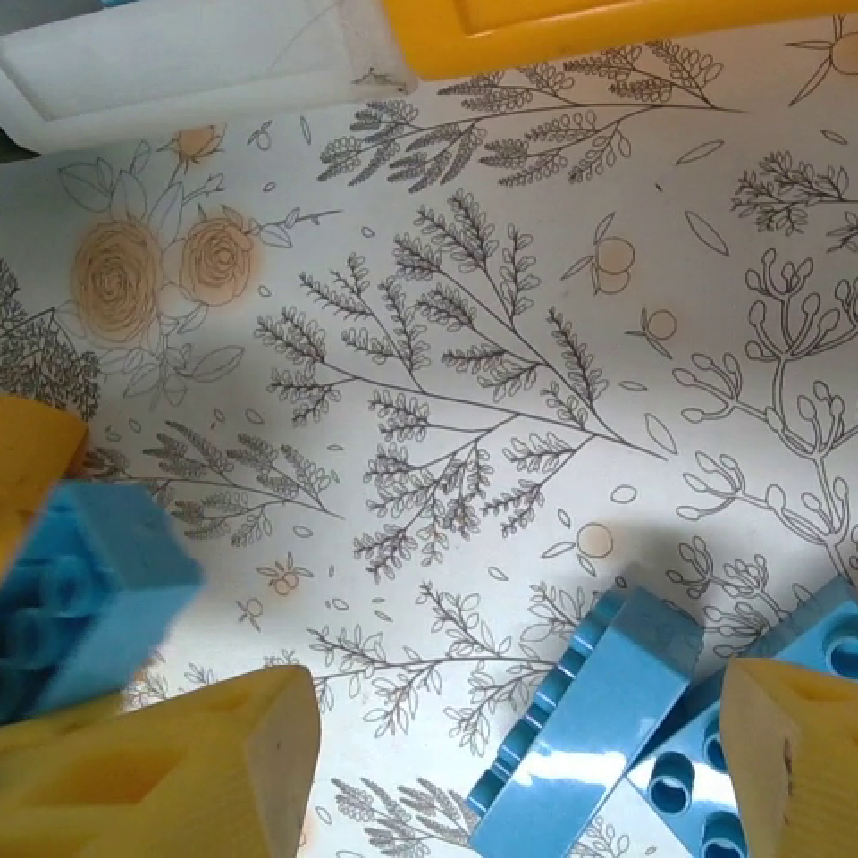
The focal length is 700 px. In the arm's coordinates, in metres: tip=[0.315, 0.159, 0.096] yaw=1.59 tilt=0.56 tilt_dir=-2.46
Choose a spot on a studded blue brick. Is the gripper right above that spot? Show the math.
Studded blue brick: at (622, 671)
Spot straight below the gripper: (636, 569)
Gap right in the picture: about 0.003 m
Gap up in the picture: about -0.015 m
Picture right, in the arm's axes = (cos(yaw), sin(yaw)) = (cos(1.59), sin(1.59)) = (-0.019, 1.000)
Picture up, in the arm's axes = (-sin(yaw), cos(yaw)) = (-1.000, -0.019)
Move = gap right * picture right + gap up * picture up = 0.003 * (-0.019, 1.000) + (-0.015) * (-1.000, -0.019) = (0.015, 0.003) m
Target = tip + move = (0.315, 0.159) + (0.015, 0.003) = (0.330, 0.162) m
Distance to move = sqrt(0.015^2 + 0.003^2) = 0.015 m
Lined up (within 0.02 m)? 0.015 < 0.02, so yes
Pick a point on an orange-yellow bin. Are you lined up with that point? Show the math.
Orange-yellow bin: at (447, 36)
Spot straight below the gripper: (636, 569)
Gap right in the picture: about -0.028 m
Gap up in the picture: about 0.115 m
Picture right, in the arm's axes = (cos(yaw), sin(yaw)) = (cos(1.59), sin(1.59)) = (-0.019, 1.000)
Picture up, in the arm's axes = (-sin(yaw), cos(yaw)) = (-1.000, -0.019)
Move = gap right * picture right + gap up * picture up = -0.028 * (-0.019, 1.000) + 0.115 * (-1.000, -0.019) = (-0.114, -0.030) m
Target = tip + move = (0.315, 0.159) + (-0.114, -0.030) = (0.201, 0.129) m
Distance to move = sqrt((-0.114)^2 + (-0.030)^2) = 0.118 m
Lined up (within 0.02 m)? 0.118 >= 0.02, so no
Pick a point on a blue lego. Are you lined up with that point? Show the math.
Blue lego: at (833, 635)
Spot straight below the gripper: (636, 569)
Gap right in the picture: about 0.043 m
Gap up in the picture: about -0.007 m
Picture right, in the arm's axes = (cos(yaw), sin(yaw)) = (cos(1.59), sin(1.59)) = (-0.019, 1.000)
Picture up, in the arm's axes = (-sin(yaw), cos(yaw)) = (-1.000, -0.019)
Move = gap right * picture right + gap up * picture up = 0.043 * (-0.019, 1.000) + (-0.007) * (-1.000, -0.019) = (0.006, 0.043) m
Target = tip + move = (0.315, 0.159) + (0.006, 0.043) = (0.321, 0.202) m
Distance to move = sqrt(0.006^2 + 0.043^2) = 0.043 m
Lined up (within 0.02 m)? 0.043 >= 0.02, so no
